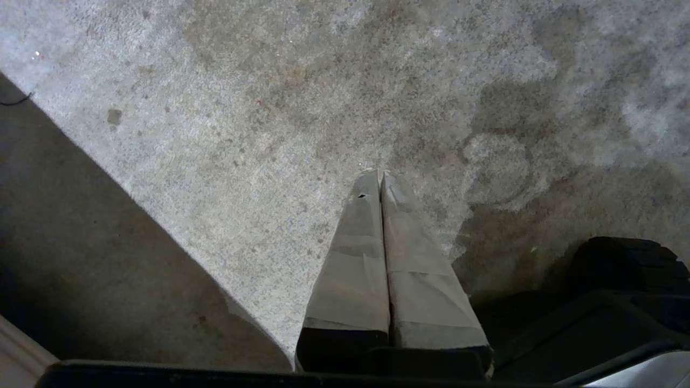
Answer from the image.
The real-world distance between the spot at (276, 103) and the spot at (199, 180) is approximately 15.5 centimetres.
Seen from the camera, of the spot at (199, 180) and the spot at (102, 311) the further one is the spot at (102, 311).
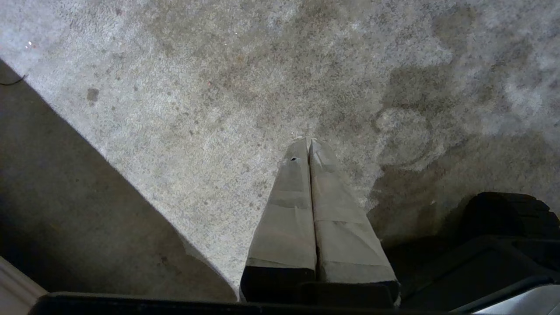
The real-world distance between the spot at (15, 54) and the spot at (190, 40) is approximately 28.8 centimetres.
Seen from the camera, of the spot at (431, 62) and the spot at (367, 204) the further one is the spot at (367, 204).
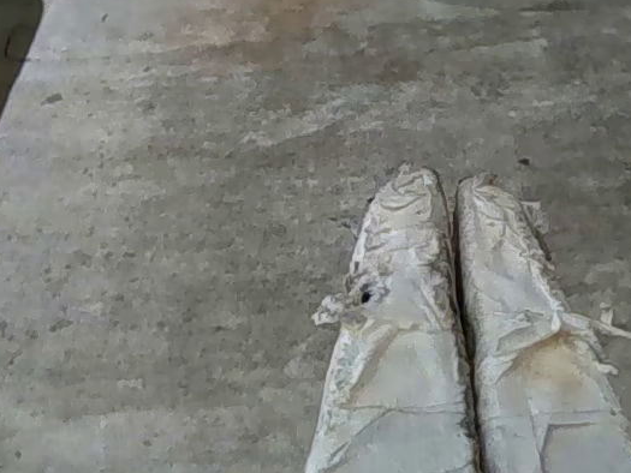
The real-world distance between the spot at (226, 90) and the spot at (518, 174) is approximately 42.6 centimetres.
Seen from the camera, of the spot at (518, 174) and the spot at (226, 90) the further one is the spot at (226, 90).
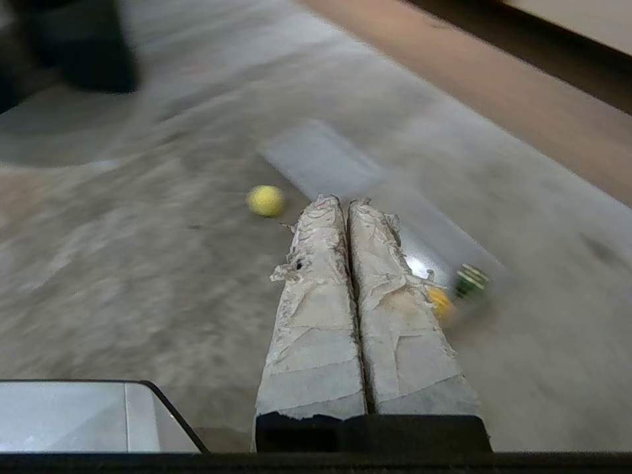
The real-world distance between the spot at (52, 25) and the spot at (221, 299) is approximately 90.0 centimetres.
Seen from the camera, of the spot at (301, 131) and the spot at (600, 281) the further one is the spot at (301, 131).
